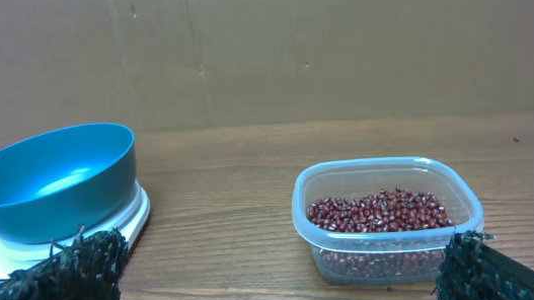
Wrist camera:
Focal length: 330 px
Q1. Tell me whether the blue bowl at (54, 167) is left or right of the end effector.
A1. left

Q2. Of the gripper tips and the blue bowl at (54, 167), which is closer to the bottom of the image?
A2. The gripper tips.

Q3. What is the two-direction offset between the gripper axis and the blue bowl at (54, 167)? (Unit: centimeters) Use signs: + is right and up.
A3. -29.5, -14.3

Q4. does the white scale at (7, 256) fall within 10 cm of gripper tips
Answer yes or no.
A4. No.

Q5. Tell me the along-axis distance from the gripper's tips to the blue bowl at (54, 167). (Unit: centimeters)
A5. 27.9

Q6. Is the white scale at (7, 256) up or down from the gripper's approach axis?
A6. down

